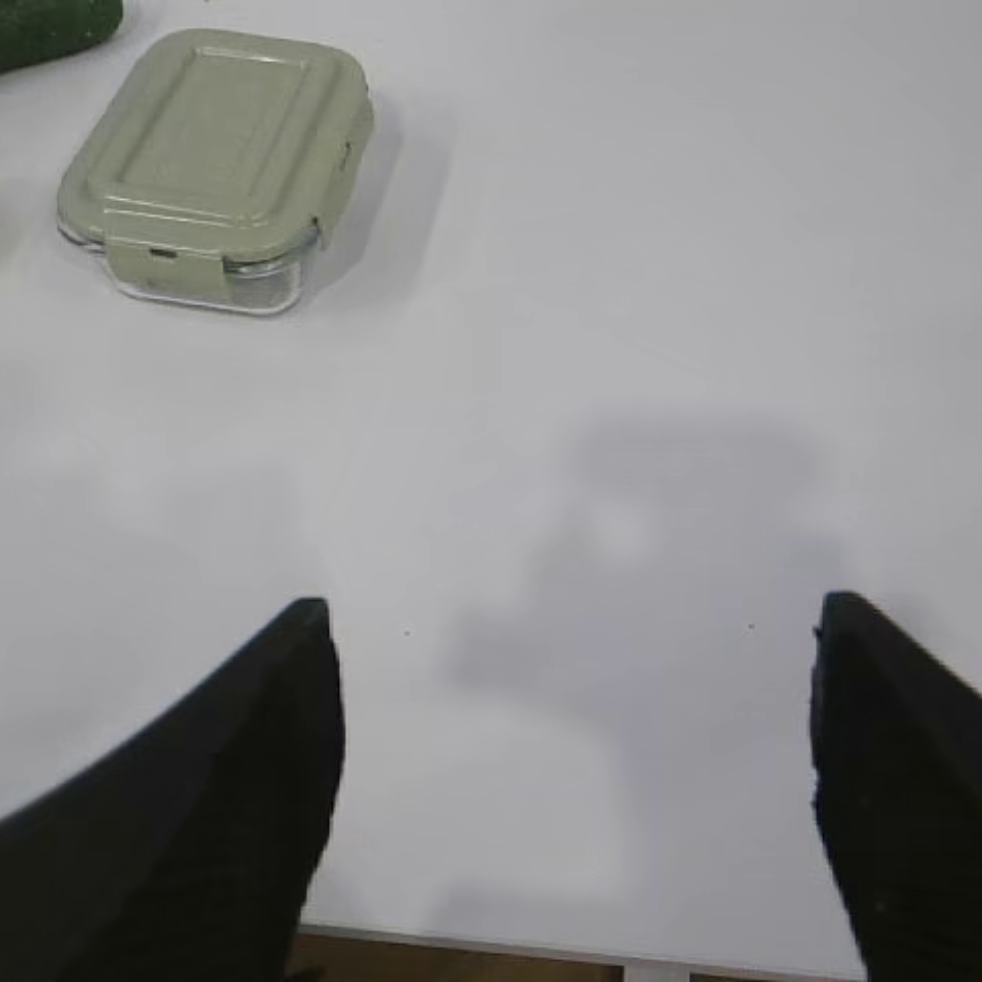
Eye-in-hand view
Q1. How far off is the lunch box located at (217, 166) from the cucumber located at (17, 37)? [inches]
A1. approx. 7.6 inches

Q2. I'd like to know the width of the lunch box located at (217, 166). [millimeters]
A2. approx. 107 millimeters

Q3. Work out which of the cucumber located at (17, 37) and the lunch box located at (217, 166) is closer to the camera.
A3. the lunch box

